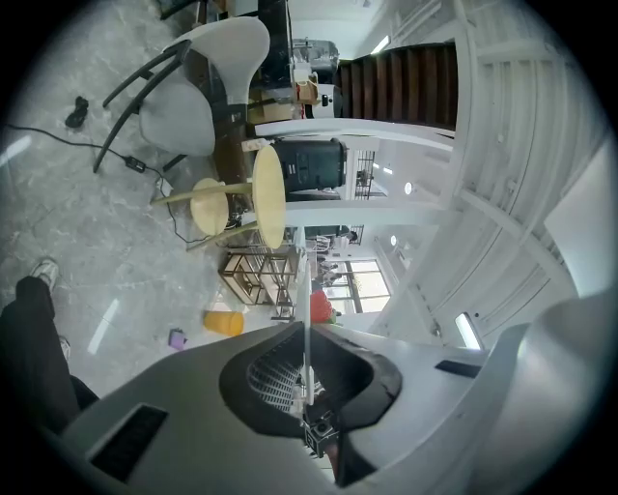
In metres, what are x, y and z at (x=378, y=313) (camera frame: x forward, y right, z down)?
(5.210, 2.769, 2.686)

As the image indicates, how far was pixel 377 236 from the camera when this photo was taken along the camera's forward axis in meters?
7.53

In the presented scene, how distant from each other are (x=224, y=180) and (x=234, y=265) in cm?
85.2

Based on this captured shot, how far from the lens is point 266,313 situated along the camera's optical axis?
2.46 m

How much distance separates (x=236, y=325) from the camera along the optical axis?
3.477ft

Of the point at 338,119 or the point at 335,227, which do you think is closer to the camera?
the point at 338,119

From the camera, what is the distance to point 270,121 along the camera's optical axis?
1066 mm

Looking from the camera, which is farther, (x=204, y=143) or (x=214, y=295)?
(x=214, y=295)

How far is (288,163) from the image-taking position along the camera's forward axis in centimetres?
144.3

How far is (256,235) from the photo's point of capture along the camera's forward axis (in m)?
1.57

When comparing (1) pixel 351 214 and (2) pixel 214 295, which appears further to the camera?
(1) pixel 351 214

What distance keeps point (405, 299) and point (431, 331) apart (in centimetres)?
92.0

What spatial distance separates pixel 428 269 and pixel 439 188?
4.16 m

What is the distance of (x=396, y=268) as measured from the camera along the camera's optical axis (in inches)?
240.28

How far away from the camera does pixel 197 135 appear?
1.377 feet

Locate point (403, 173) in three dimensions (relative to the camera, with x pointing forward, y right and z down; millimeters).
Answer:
(5576, 4310, -3339)

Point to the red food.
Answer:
(321, 305)

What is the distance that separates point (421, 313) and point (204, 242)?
9.838ft
